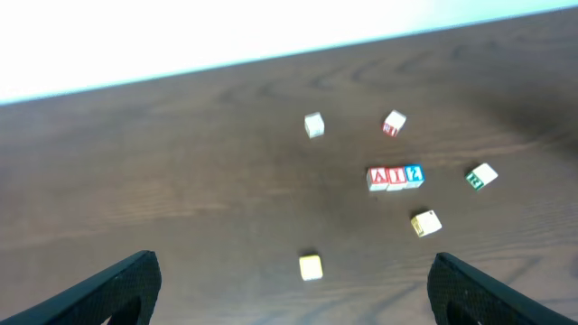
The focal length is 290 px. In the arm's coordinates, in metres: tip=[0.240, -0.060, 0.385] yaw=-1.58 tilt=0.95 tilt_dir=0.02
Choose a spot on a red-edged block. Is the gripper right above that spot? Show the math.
Red-edged block: at (377, 181)
Spot straight below the gripper: (299, 308)
Offset right in the image ≈ 0.133 m
Offset up in the image ≈ 0.194 m
Image right, in the arm's axes = (cos(yaw), sin(yaw)) = (cos(-1.58), sin(-1.58)) = (-0.009, -1.000)
Image up, in the arm's axes = (-sin(yaw), cos(yaw)) = (1.000, -0.009)
Move = offset right · image right + offset up · image up = 0.133 · (-0.009, -1.000) + 0.194 · (1.000, -0.009) = (0.193, -0.135) m
New position = tip + move = (0.240, -0.060) + (0.193, -0.135) = (0.433, -0.195) m
Distance to move = √(0.193² + (-0.135)²) = 0.236 m
Lined up (within 0.02 m)? 0.236 ≥ 0.02, so no
